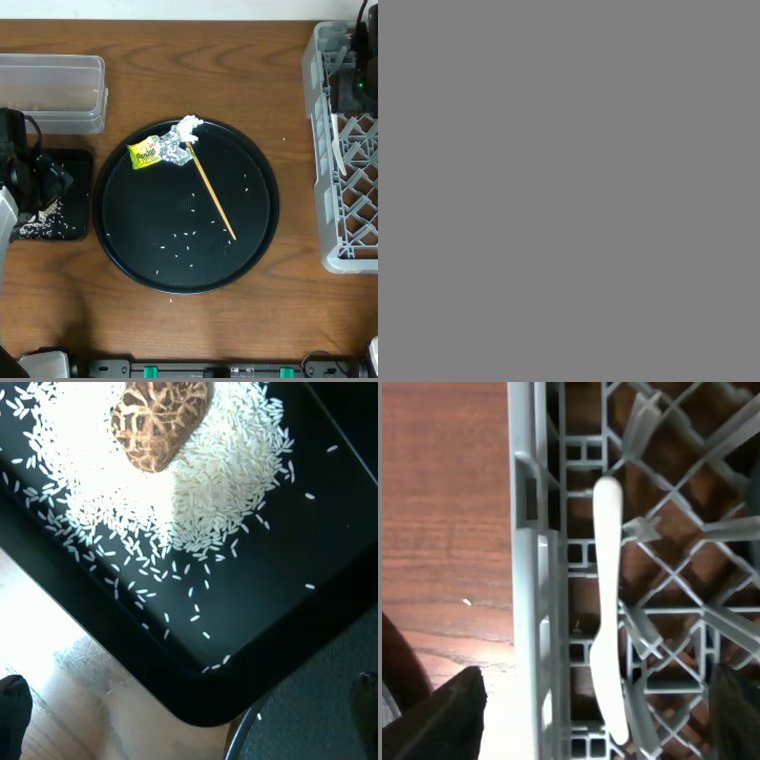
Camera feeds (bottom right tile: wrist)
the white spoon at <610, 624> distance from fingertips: 12.4cm.
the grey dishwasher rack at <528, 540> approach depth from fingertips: 6.2cm.
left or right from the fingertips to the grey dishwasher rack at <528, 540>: Left.
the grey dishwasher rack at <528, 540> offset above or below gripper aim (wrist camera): 2.3cm up.
